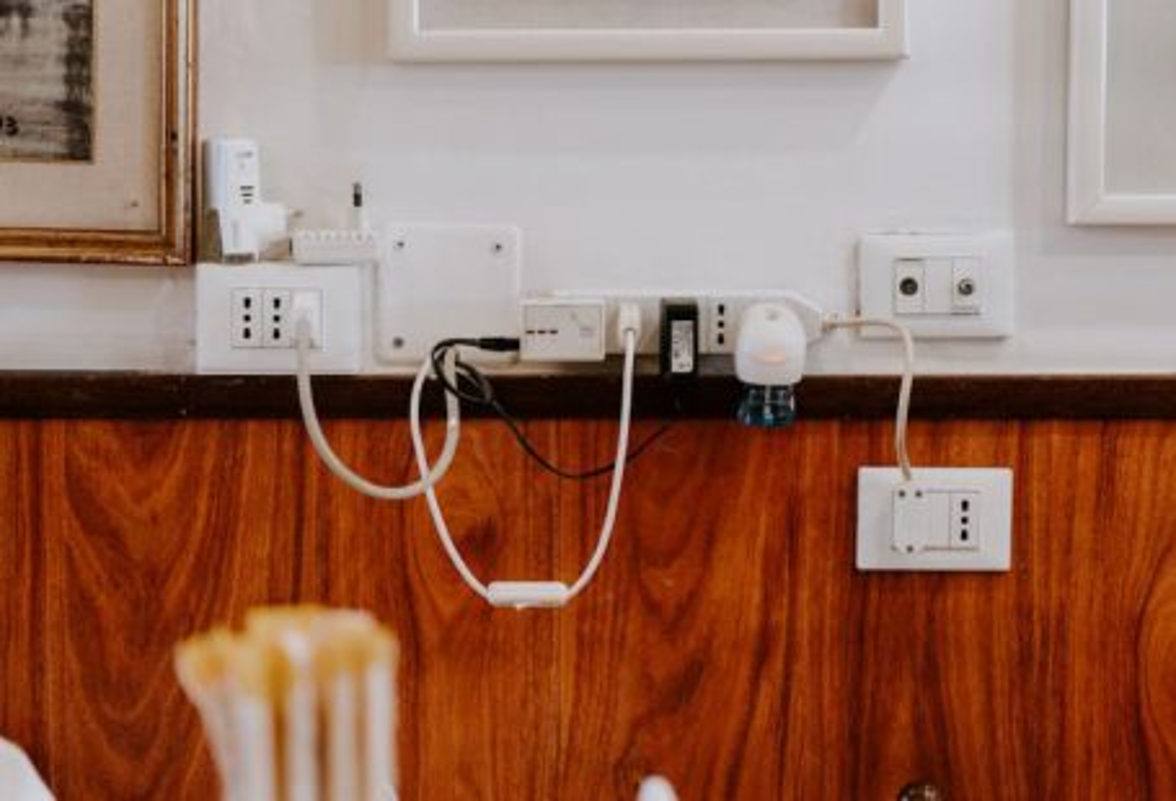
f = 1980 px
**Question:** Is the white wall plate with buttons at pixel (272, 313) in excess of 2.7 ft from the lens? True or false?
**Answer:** True.

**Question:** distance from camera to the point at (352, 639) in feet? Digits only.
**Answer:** 3.0

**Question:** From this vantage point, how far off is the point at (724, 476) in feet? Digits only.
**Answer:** 4.8

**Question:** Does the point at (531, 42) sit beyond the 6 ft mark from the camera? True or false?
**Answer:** False.

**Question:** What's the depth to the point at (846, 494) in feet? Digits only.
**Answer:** 4.8

